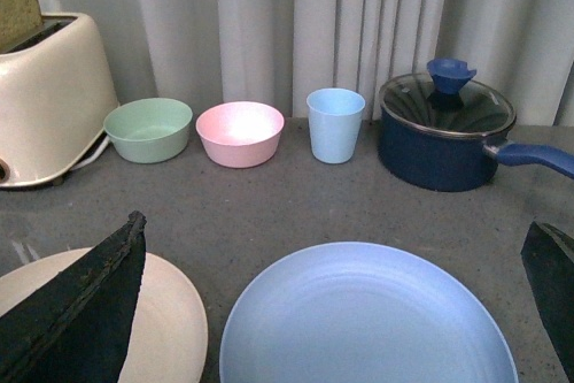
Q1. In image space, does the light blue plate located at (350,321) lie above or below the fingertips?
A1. below

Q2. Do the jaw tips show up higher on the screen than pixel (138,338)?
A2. yes

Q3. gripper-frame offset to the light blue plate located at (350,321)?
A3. 42 millimeters to the right, 275 millimeters down, 188 millimeters forward

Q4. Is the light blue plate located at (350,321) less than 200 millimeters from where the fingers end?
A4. no

